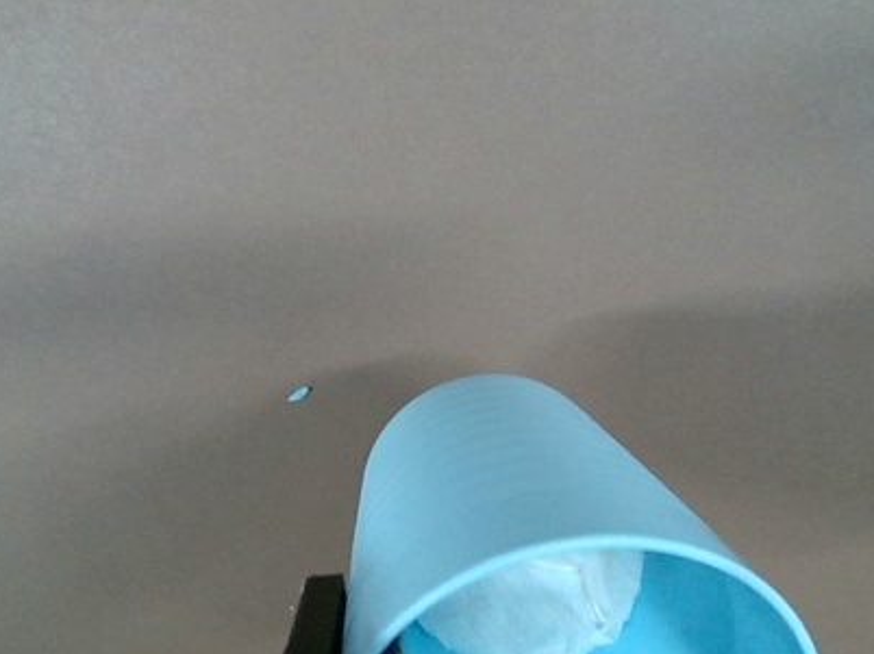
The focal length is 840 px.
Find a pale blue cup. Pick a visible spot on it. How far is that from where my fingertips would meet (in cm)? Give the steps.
Where the fingertips would meet: pixel (354, 618), depth ≈ 16.4 cm
Pale blue cup: pixel (488, 476), depth ≈ 14.5 cm
Forward = object depth - fingertip depth = 14.5 - 16.4 = -1.9 cm
Right of the fingertips ≈ 2.4 cm
Down from the fingertips ≈ -3.1 cm
Distance = sqrt(forward^2 + right^2 + down^2) = sqrt((-1.9)^2 + 2.4^2 + (-3.1)^2) = 4.4 cm
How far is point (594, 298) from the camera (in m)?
0.249
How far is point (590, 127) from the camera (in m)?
0.236
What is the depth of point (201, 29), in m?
0.238
